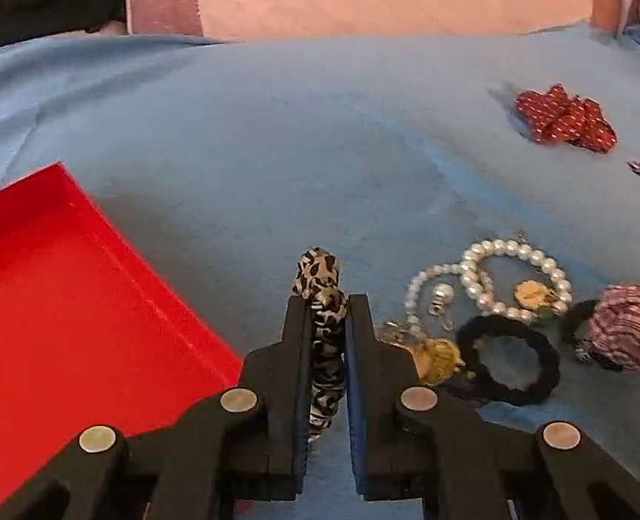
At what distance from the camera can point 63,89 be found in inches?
15.61

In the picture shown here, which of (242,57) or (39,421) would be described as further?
(242,57)

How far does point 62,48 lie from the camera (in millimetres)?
433

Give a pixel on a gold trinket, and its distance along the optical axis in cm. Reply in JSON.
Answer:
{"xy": [437, 356], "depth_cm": 21.3}

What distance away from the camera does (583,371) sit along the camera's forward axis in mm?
216

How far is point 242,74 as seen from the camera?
0.439 meters

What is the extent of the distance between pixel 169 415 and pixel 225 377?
0.107 ft

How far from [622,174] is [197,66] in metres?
0.442

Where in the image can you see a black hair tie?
(508, 360)

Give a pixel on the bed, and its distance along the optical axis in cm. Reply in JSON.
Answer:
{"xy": [221, 140], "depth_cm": 35.1}

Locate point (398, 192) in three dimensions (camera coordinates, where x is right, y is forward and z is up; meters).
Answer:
(0.055, 0.315, 0.046)

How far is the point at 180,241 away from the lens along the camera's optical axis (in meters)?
0.276

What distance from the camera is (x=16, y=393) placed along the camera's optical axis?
188 millimetres

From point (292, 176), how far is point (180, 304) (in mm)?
153

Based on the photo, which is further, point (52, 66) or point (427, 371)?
point (52, 66)

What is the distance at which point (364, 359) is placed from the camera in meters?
0.095

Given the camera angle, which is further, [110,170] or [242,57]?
[242,57]

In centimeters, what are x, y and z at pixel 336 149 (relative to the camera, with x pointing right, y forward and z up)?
(1.2, 34.7, 8.5)

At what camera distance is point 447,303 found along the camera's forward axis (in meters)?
0.250

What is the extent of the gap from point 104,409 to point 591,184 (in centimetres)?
37.6
